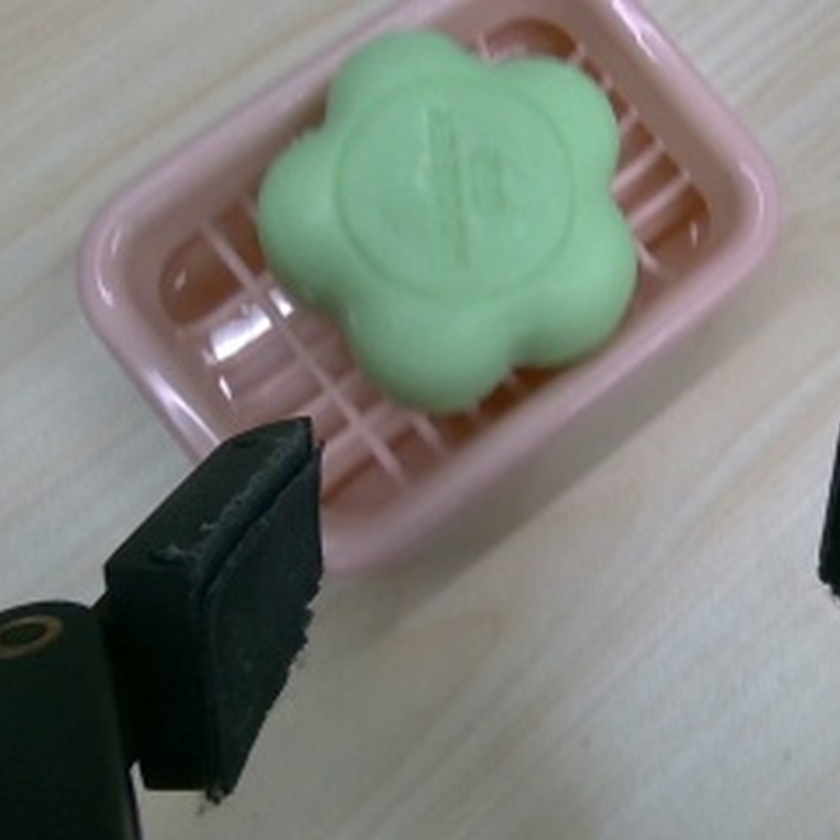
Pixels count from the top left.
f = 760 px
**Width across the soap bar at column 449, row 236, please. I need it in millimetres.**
It's about 60 millimetres across.

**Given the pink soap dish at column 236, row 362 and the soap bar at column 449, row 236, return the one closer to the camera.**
The soap bar sits closer.

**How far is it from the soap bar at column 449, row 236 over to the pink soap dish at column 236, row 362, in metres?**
I'd say 0.057 metres.

